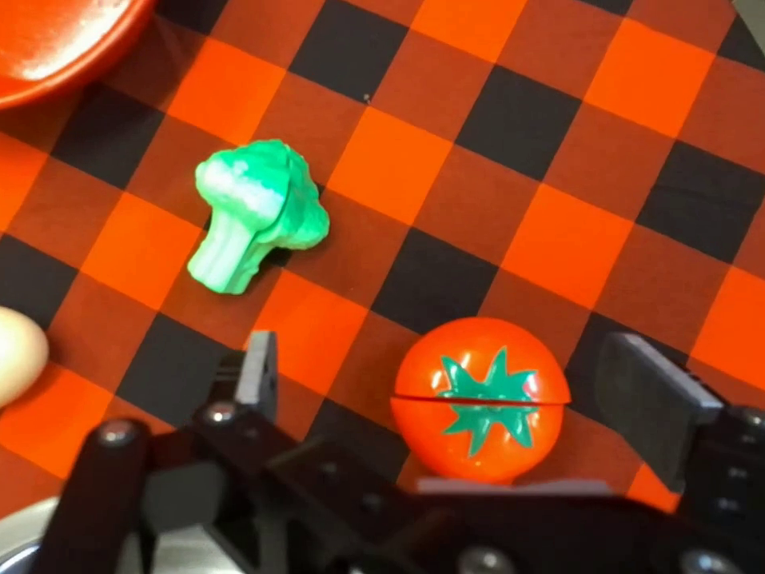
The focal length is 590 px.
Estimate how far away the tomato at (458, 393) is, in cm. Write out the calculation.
Actual size ≈ 5.9 cm
Opposite edges: (397, 375), (561, 425)
Apparent size = √((561 - 397)² + (425 - 375)²) = 171 px
Depth = focal length · actual size / apparent size = 590 · 5.9 / 171 = 20.4 cm
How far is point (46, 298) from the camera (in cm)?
26.4
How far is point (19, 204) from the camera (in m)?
0.271
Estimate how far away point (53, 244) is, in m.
0.267
